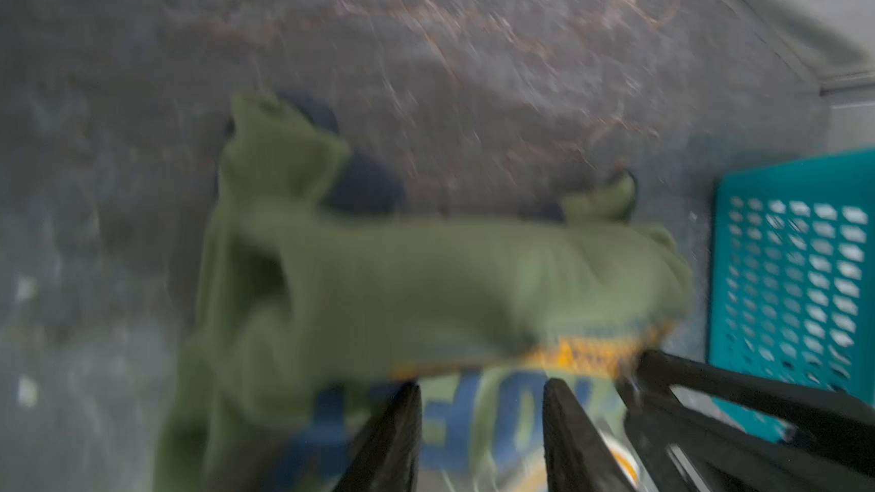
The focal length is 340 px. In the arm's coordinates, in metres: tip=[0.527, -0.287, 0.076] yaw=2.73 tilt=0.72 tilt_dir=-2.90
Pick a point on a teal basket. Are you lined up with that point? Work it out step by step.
Teal basket: at (812, 220)
Spot straight below the gripper: (403, 339)
Offset right in the picture ≈ 0.248 m
Offset up in the picture ≈ 0.037 m
Picture right, in the arm's axes = (cos(yaw), sin(yaw)) = (cos(2.73), sin(2.73)) = (-0.916, 0.400)
Picture up, in the arm's axes = (-sin(yaw), cos(yaw)) = (-0.400, -0.916)
Move = offset right × picture right + offset up × picture up = 0.248 × (-0.916, 0.400) + 0.037 × (-0.400, -0.916) = (-0.242, 0.065) m
New position = tip + move = (0.527, -0.287) + (-0.242, 0.065) = (0.285, -0.222) m
Length of the move = √((-0.242)² + 0.065²) = 0.251 m
Lined up (within 0.02 m)? 0.251 ≥ 0.02, so no
